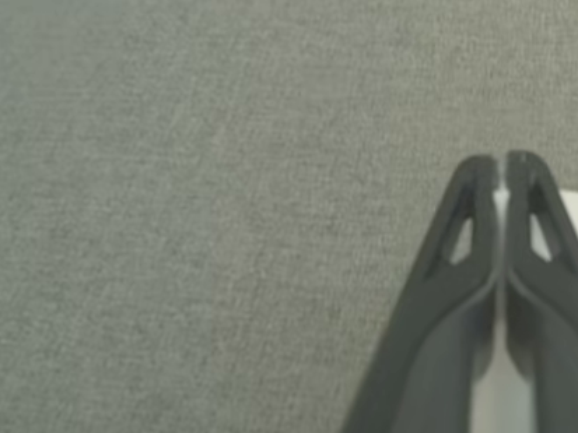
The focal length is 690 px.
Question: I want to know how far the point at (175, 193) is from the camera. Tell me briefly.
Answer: Maybe 21.3 centimeters.

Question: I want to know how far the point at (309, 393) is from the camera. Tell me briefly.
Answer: Maybe 17.1 centimeters.

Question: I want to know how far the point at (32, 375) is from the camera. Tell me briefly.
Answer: Maybe 19.6 centimeters.

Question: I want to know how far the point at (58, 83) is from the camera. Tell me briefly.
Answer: Maybe 25.3 centimeters.

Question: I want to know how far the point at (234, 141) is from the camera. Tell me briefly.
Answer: Maybe 21.7 centimeters.

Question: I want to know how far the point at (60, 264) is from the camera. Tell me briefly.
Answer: Maybe 21.2 centimeters.

